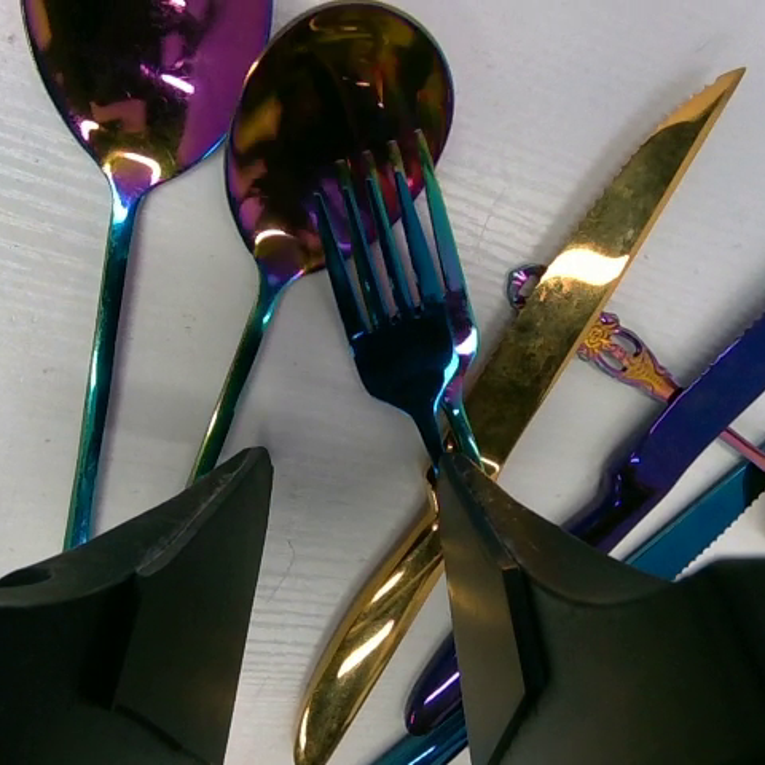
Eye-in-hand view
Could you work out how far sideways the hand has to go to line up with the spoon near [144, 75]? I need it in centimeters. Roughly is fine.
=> 4 centimeters to the left
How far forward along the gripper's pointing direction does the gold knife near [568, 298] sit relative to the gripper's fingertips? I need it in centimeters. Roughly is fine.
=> 3 centimeters
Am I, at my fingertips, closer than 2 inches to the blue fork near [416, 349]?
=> yep
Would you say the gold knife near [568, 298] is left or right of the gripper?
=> right
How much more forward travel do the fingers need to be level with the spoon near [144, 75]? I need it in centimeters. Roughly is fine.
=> 3 centimeters
